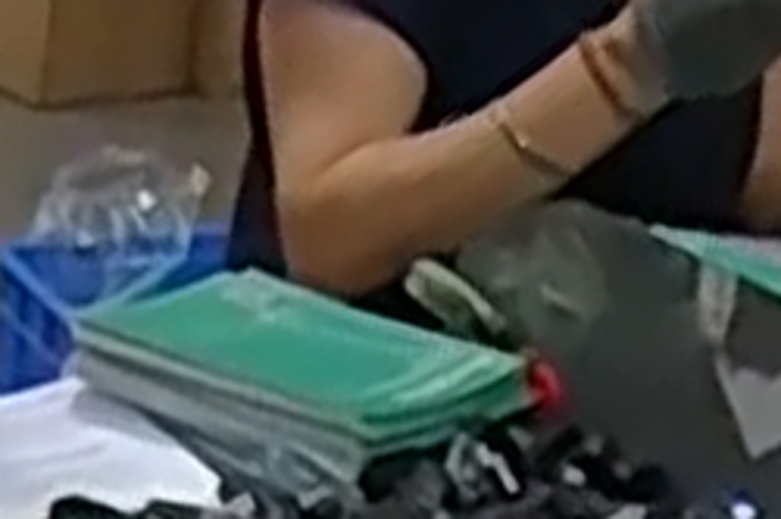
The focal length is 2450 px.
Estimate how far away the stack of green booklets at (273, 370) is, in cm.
116.2
